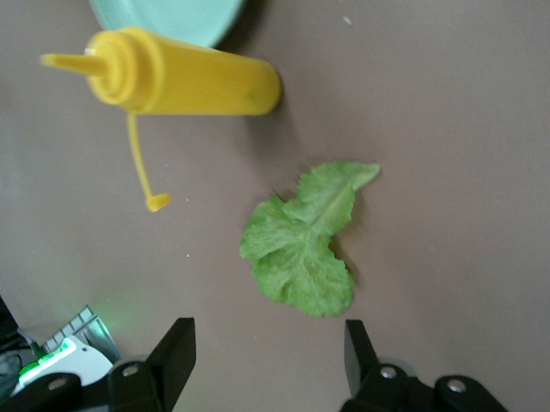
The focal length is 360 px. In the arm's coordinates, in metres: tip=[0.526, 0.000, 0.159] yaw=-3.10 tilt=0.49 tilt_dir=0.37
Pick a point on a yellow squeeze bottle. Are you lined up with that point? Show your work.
Yellow squeeze bottle: at (141, 71)
Going straight down, the gripper lands at: (365, 230)
Gap right in the picture ≈ -0.085 m
Gap up in the picture ≈ 0.121 m
Picture right, in the arm's axes = (cos(yaw), sin(yaw)) = (cos(-3.10), sin(-3.10)) = (-0.999, -0.042)
Picture up, in the arm's axes = (-sin(yaw), cos(yaw)) = (0.042, -0.999)
Move = gap right * picture right + gap up * picture up = -0.085 * (-0.999, -0.042) + 0.121 * (0.042, -0.999) = (0.090, -0.117) m
Goal = tip + move = (0.526, 0.000) + (0.090, -0.117) = (0.616, -0.117) m
Length of the move = sqrt(0.090^2 + (-0.117)^2) = 0.148 m
Lined up (within 0.02 m)? 0.148 >= 0.02, so no
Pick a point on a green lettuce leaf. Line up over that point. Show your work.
Green lettuce leaf: at (297, 272)
Going straight down, the gripper lands at: (365, 230)
Gap right in the picture ≈ -0.060 m
Gap up in the picture ≈ -0.049 m
Picture right, in the arm's axes = (cos(yaw), sin(yaw)) = (cos(-3.10), sin(-3.10)) = (-0.999, -0.042)
Picture up, in the arm's axes = (-sin(yaw), cos(yaw)) = (0.042, -0.999)
Move = gap right * picture right + gap up * picture up = -0.060 * (-0.999, -0.042) + (-0.049) * (0.042, -0.999) = (0.058, 0.051) m
Goal = tip + move = (0.526, 0.000) + (0.058, 0.051) = (0.584, 0.051) m
Length of the move = sqrt(0.058^2 + 0.051^2) = 0.077 m
Lined up before moving (within 0.02 m)? 0.077 >= 0.02, so no
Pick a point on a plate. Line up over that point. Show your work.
Plate: at (198, 15)
Going straight down, the gripper lands at: (365, 230)
Gap right in the picture ≈ -0.162 m
Gap up in the picture ≈ 0.185 m
Picture right, in the arm's axes = (cos(yaw), sin(yaw)) = (cos(-3.10), sin(-3.10)) = (-0.999, -0.042)
Picture up, in the arm's axes = (-sin(yaw), cos(yaw)) = (0.042, -0.999)
Move = gap right * picture right + gap up * picture up = -0.162 * (-0.999, -0.042) + 0.185 * (0.042, -0.999) = (0.170, -0.178) m
Goal = tip + move = (0.526, 0.000) + (0.170, -0.178) = (0.696, -0.178) m
Length of the move = sqrt(0.170^2 + (-0.178)^2) = 0.246 m
Lined up before moving (within 0.02 m)? 0.246 >= 0.02, so no
